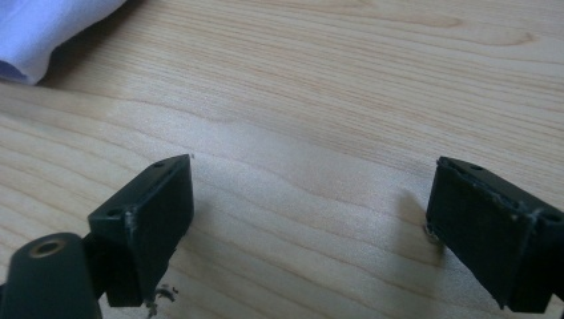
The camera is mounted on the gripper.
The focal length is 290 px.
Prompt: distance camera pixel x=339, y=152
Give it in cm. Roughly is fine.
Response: approximately 11 centimeters

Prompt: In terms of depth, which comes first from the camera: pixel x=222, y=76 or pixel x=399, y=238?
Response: pixel x=399, y=238

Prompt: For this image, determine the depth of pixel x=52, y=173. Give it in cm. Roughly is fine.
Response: approximately 11 centimeters

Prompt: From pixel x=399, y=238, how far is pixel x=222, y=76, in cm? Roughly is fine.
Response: approximately 10 centimeters

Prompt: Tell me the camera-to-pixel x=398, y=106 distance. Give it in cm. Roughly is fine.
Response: approximately 12 centimeters

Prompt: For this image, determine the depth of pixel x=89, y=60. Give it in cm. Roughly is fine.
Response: approximately 13 centimeters

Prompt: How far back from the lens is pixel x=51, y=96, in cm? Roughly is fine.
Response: approximately 12 centimeters

